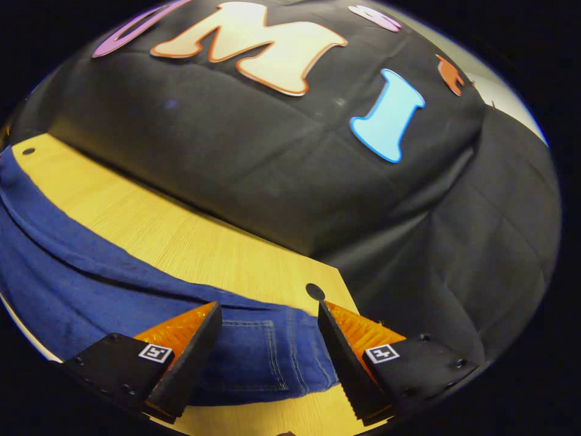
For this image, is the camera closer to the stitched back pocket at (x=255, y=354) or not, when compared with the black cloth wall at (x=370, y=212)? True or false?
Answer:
True
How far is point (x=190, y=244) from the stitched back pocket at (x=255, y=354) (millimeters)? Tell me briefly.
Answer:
Point (x=190, y=244) and the stitched back pocket at (x=255, y=354) are 243 millimeters apart.
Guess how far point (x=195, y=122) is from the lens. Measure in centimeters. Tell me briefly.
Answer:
The camera sees point (x=195, y=122) at a depth of 28.2 centimeters.
